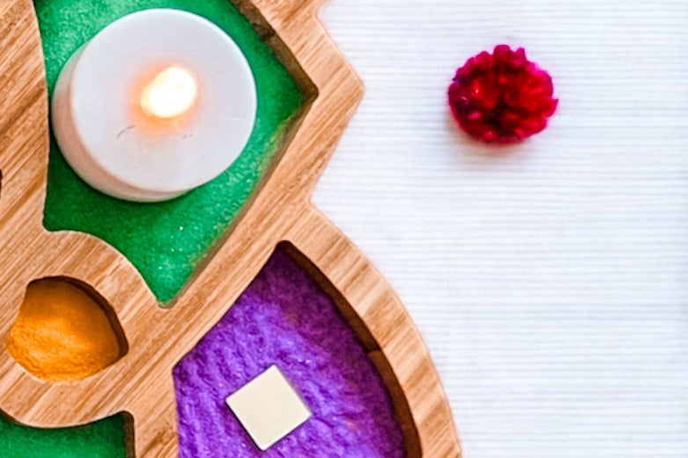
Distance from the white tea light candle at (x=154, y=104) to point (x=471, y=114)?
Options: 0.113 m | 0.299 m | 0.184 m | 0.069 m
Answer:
0.069 m
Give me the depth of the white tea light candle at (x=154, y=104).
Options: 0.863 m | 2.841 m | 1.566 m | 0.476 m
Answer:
0.476 m
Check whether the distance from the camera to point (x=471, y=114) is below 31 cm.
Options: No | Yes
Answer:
No
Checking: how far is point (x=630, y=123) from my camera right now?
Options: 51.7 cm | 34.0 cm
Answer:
51.7 cm
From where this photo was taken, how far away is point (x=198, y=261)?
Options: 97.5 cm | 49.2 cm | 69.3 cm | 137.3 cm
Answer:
49.2 cm
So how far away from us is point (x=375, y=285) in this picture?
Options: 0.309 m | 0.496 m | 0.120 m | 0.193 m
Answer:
0.496 m
